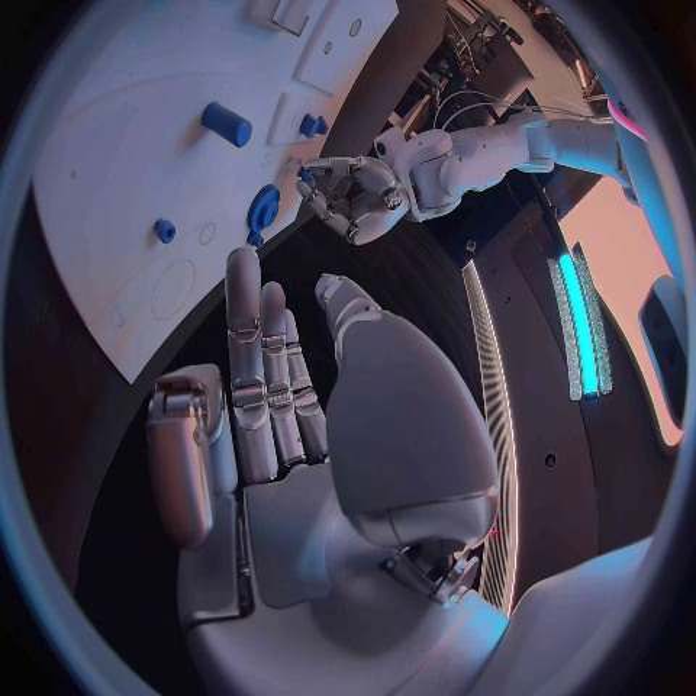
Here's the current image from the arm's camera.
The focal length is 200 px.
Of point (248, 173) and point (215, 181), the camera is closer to point (215, 181).
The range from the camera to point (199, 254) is 18.0cm.
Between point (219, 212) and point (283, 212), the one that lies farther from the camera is point (283, 212).
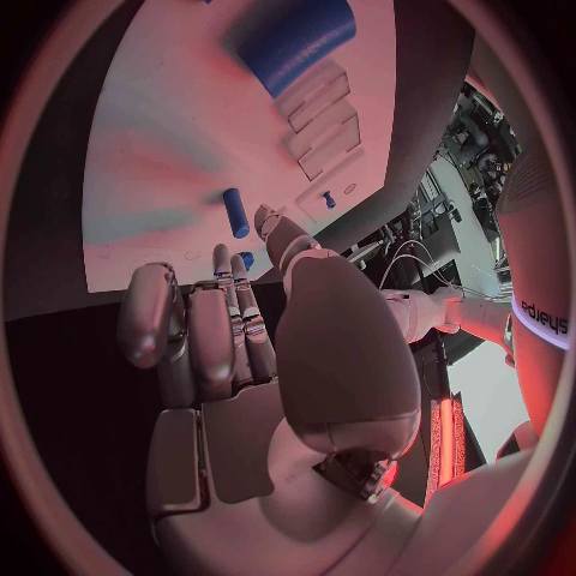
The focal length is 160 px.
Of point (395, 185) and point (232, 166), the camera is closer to point (232, 166).
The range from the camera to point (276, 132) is 11.9cm.
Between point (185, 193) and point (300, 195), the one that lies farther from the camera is point (300, 195).
